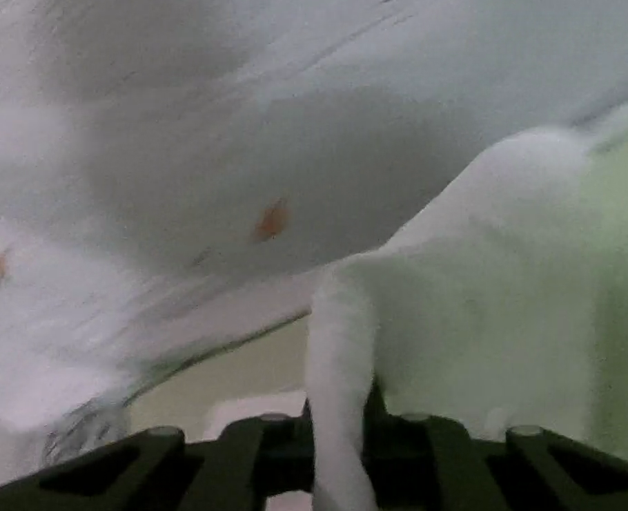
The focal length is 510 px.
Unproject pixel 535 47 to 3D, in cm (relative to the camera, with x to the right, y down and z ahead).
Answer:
(18.8, -18.0, 38.8)

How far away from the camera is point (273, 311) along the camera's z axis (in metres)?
0.53

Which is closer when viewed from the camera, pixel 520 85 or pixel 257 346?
pixel 520 85

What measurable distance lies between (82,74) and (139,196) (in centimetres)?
13.0

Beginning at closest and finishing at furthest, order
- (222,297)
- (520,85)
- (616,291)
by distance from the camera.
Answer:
(616,291) → (520,85) → (222,297)

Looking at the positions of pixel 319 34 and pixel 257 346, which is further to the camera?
pixel 257 346

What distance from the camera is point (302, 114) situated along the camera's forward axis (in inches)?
16.79

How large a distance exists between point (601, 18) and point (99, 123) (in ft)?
1.52

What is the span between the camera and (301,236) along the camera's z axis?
1.588 feet

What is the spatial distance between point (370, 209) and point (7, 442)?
648 millimetres

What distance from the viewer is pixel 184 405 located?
58.1 centimetres

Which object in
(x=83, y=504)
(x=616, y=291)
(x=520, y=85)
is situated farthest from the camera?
(x=520, y=85)

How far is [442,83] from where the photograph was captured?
41.3 cm

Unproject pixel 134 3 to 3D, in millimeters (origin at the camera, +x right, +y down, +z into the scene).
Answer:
(-153, -212, 378)

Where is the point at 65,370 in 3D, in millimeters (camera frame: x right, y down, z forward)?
(-339, 153, 629)

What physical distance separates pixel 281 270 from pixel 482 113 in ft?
0.79

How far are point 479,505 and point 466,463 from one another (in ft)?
0.04

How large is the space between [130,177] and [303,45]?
202 mm

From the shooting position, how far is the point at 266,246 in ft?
1.62

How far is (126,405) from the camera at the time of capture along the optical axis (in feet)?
2.04

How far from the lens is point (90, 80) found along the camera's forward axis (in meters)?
0.41

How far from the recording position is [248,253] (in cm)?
49.8

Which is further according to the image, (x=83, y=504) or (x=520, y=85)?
(x=520, y=85)
